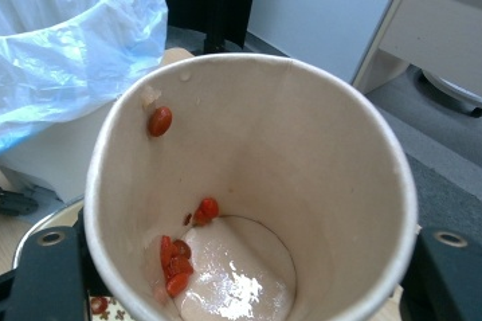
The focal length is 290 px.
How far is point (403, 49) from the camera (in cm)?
122.7
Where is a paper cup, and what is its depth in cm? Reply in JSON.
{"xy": [278, 144], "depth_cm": 12.4}
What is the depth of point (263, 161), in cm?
13.7
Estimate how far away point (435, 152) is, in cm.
132.3
